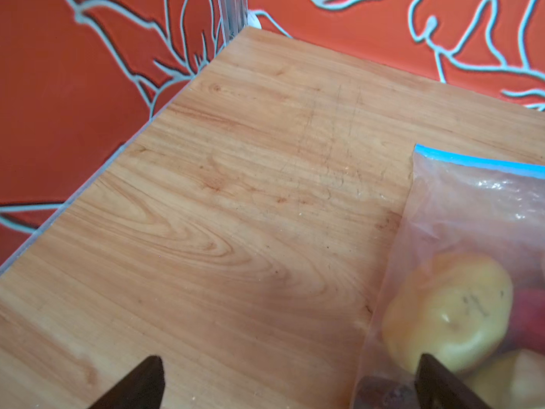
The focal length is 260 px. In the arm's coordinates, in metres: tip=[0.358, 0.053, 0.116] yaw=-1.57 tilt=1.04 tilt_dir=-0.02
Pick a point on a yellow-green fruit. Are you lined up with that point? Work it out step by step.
Yellow-green fruit: at (448, 315)
Where the gripper would land, going straight down: (278, 385)
Gap right in the image ≈ 0.097 m
Gap up in the image ≈ 0.030 m
Image right, in the arm's axes = (cos(yaw), sin(yaw)) = (cos(-1.57), sin(-1.57)) = (0.001, -1.000)
Image up, in the arm's axes = (-sin(yaw), cos(yaw)) = (1.000, 0.001)
Move = gap right * image right + gap up * image up = 0.097 * (0.001, -1.000) + 0.030 * (1.000, 0.001) = (0.030, -0.097) m
New position = tip + move = (0.358, 0.053) + (0.030, -0.097) = (0.388, -0.044) m
Distance to move = sqrt(0.030^2 + (-0.097)^2) = 0.102 m
Lined up (within 0.02 m)? 0.102 >= 0.02, so no
